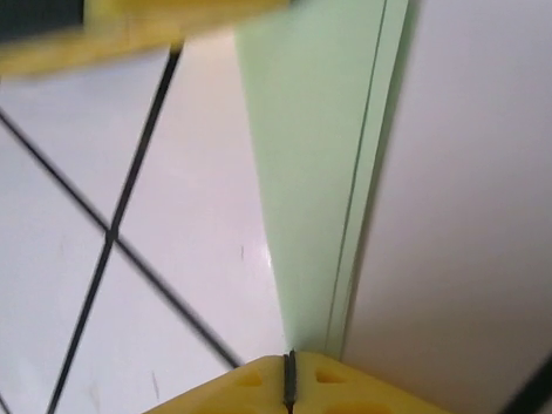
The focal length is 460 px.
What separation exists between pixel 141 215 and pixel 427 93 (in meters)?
0.079

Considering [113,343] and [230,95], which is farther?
[113,343]

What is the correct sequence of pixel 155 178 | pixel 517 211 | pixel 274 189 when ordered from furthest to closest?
pixel 155 178, pixel 274 189, pixel 517 211

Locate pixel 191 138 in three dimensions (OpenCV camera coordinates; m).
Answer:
(-0.020, -0.016, 0.110)

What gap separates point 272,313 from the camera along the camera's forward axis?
10.0cm

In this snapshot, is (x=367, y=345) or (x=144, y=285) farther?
(x=144, y=285)

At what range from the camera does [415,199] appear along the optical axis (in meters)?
0.080

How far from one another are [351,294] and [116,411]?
88 millimetres

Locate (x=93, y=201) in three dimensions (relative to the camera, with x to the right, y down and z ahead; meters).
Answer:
(-0.053, -0.002, 0.135)

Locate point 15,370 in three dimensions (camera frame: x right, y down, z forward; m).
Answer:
(-0.096, 0.060, 0.170)

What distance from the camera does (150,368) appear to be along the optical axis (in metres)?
0.124

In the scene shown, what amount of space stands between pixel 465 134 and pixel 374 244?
0.025 metres

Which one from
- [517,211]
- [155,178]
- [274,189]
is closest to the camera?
[517,211]

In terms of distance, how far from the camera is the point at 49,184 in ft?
0.486

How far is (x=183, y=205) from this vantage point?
0.372 ft

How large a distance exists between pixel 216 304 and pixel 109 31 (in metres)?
0.064

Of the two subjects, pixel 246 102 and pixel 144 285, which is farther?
pixel 144 285

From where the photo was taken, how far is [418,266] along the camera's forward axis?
0.081 meters

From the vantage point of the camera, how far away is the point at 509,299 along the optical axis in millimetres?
72

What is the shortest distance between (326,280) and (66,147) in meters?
0.095

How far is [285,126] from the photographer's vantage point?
9.5 centimetres

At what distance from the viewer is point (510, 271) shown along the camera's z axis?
72 millimetres

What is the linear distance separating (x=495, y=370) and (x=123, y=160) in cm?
10.0
